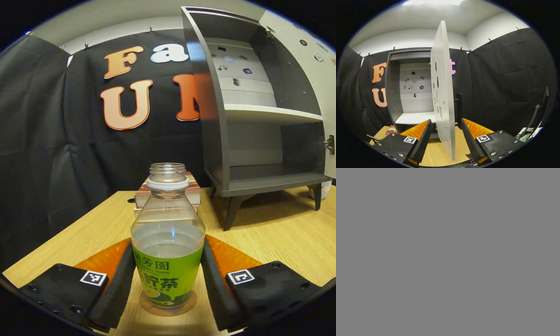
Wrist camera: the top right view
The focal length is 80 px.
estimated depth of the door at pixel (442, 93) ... 22 cm.
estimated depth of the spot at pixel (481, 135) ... 8 cm.
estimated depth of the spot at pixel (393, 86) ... 52 cm.
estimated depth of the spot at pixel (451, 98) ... 18 cm.
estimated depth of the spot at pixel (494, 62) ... 85 cm.
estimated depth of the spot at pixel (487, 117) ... 92 cm.
